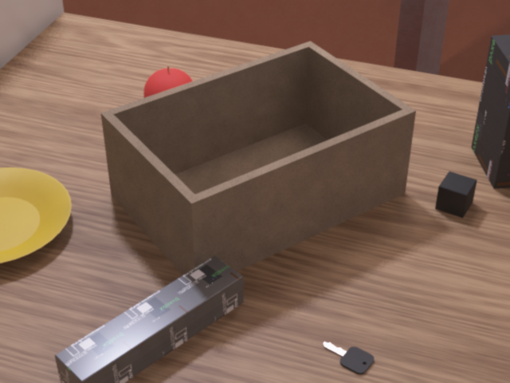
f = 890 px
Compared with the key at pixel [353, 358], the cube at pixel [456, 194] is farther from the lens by 16.0cm.
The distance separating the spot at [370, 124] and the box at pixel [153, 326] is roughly 33.5cm.
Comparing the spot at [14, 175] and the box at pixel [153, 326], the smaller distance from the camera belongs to the box at pixel [153, 326].
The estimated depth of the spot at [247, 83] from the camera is 111.1cm.
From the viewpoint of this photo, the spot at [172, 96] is 105.2cm away.
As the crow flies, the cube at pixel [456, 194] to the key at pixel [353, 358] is 26.6cm.
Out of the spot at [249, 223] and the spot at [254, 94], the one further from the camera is the spot at [254, 94].
